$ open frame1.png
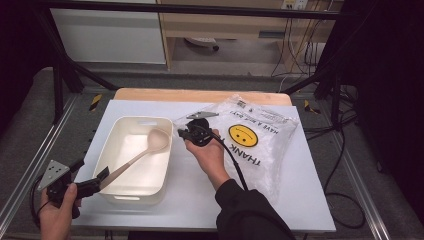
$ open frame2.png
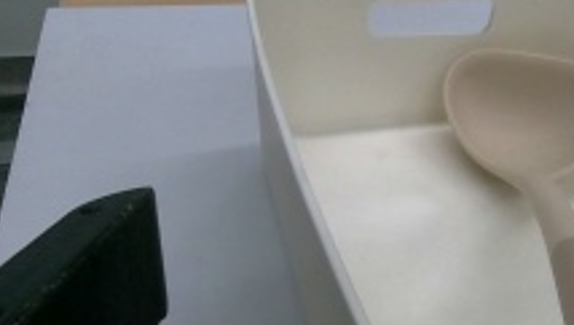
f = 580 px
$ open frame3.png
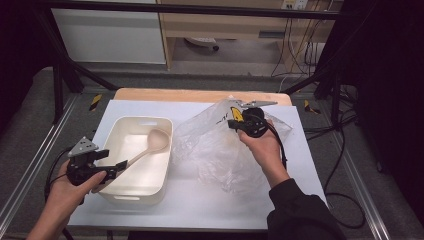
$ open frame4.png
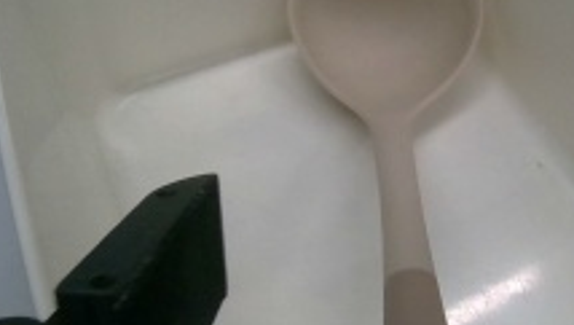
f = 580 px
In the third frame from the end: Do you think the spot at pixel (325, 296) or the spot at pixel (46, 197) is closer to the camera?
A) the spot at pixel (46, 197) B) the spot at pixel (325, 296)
B
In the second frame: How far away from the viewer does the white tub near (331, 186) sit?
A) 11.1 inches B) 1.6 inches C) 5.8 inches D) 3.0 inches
A
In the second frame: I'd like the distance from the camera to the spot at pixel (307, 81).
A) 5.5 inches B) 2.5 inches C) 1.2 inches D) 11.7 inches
D
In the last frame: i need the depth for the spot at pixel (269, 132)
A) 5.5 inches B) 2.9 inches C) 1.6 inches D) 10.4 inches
D
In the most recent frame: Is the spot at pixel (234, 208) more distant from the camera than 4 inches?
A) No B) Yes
B
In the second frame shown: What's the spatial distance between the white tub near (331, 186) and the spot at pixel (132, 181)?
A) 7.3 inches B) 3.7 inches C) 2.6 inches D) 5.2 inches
B
